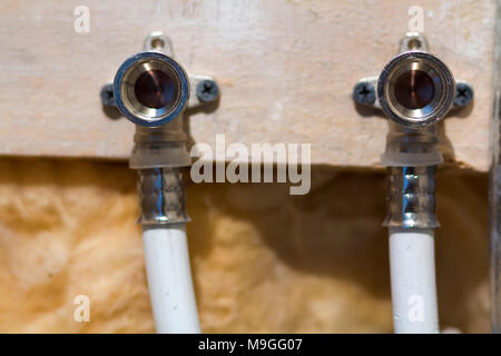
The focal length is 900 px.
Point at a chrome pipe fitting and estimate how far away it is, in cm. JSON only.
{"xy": [411, 126], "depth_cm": 30.4}
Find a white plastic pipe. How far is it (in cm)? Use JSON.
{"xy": [170, 279], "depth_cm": 32.6}
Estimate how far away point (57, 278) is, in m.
0.348
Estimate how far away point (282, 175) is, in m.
0.347
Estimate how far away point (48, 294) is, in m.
0.349
